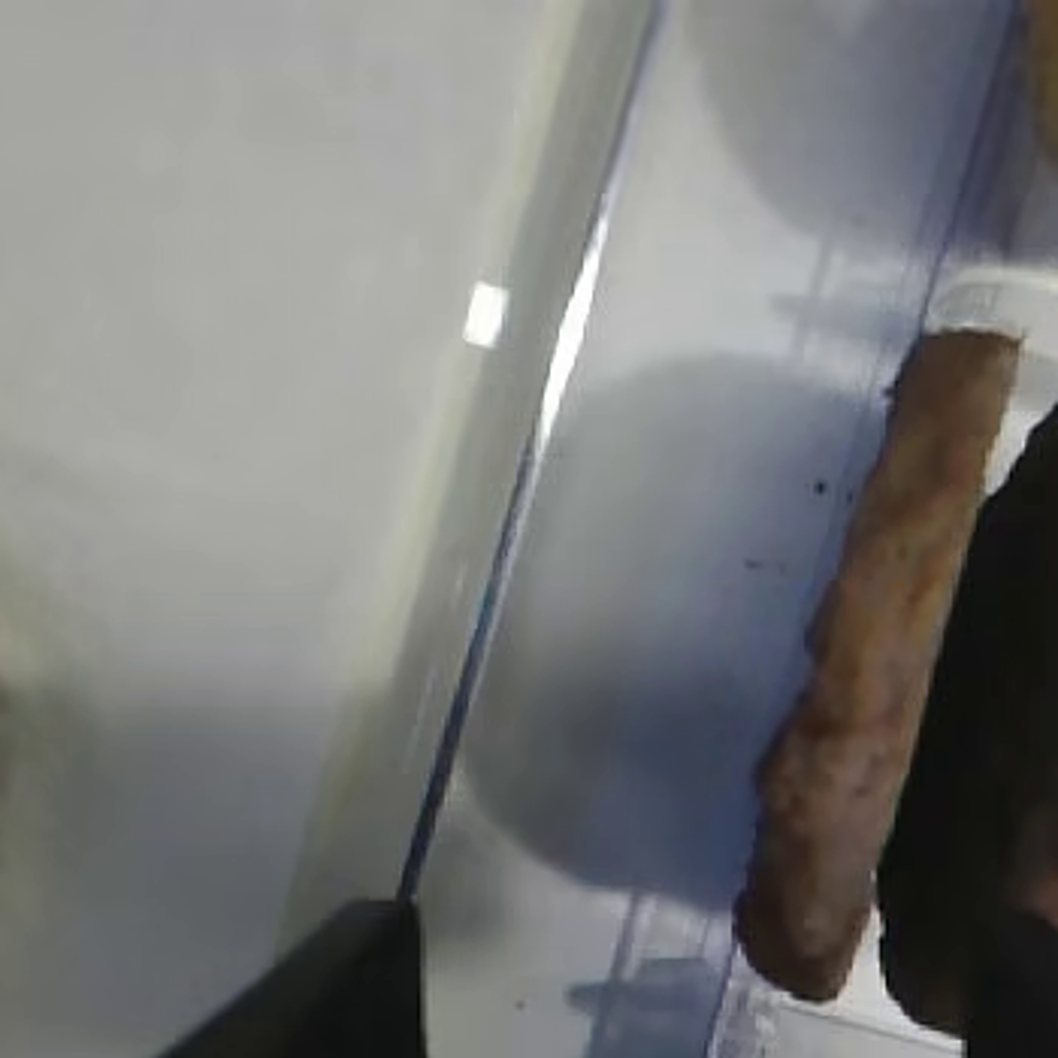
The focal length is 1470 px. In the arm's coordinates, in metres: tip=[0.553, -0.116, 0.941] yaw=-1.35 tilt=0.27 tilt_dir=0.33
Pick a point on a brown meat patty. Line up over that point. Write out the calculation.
Brown meat patty: pixel (832, 769)
Spot straight below the gripper: (730, 742)
Error right in the image: about 0.013 m
Error up in the image: about 0.011 m
Image right, in the arm's axes = (cos(yaw), sin(yaw)) = (cos(-1.35), sin(-1.35)) = (0.219, -0.976)
Image up, in the arm's axes = (-sin(yaw), cos(yaw)) = (0.976, 0.219)
Move = error right * image right + error up * image up = 0.013 * (0.219, -0.976) + 0.011 * (0.976, 0.219) = (0.014, -0.010) m
Target = tip + move = (0.553, -0.116) + (0.014, -0.010) = (0.567, -0.126) m
Distance to move = sqrt(0.014^2 + (-0.010)^2) = 0.017 m
Lined up already (within 0.02 m)? 0.017 < 0.02, so yes
